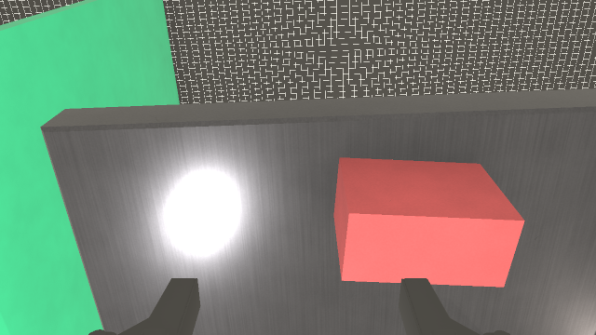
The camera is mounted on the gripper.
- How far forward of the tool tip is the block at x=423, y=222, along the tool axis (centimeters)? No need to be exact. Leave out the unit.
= 3
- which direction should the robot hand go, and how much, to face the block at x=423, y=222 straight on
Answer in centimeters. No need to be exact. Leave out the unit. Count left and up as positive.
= -5, 1
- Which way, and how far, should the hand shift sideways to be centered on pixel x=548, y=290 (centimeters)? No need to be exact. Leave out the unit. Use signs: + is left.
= -14
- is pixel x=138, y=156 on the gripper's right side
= No.
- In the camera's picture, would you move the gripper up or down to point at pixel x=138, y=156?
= up
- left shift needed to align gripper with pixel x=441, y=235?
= No.
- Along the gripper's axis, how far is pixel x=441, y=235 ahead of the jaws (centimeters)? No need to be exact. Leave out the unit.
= 3
